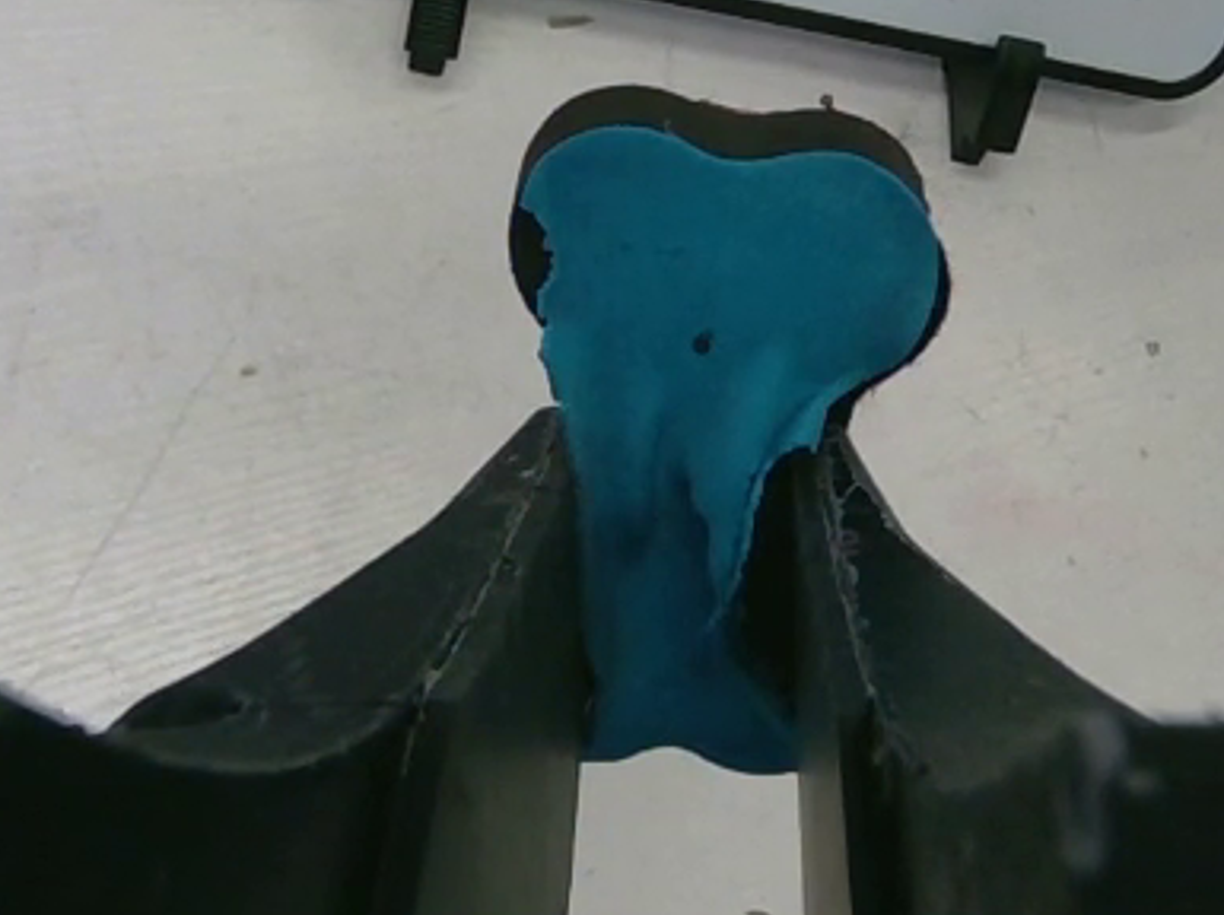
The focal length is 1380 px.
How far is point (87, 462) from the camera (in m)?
0.292
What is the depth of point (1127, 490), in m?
0.371
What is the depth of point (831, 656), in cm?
8.8
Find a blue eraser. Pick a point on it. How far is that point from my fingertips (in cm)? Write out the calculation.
Where the fingertips would meet: at (692, 450), depth ~ 14.9 cm
Blue eraser: at (720, 277), depth ~ 11.8 cm
Forward = object depth - fingertip depth = 11.8 - 14.9 = -3.1 cm
Right of the fingertips ~ 0.3 cm
Down from the fingertips ~ -1.8 cm
Distance = sqrt(forward**2 + right**2 + down**2) = sqrt((-3.1)**2 + 0.3**2 + (-1.8)**2) = 3.6 cm
